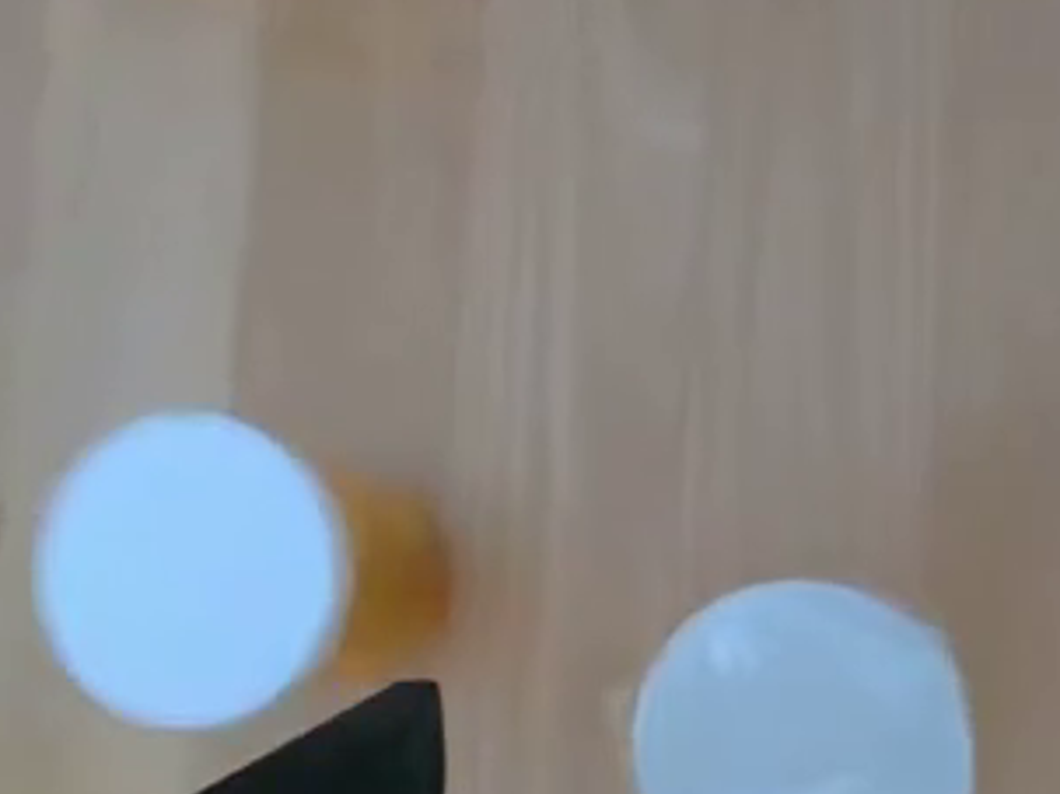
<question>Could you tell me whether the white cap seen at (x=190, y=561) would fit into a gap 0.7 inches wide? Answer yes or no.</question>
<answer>No</answer>
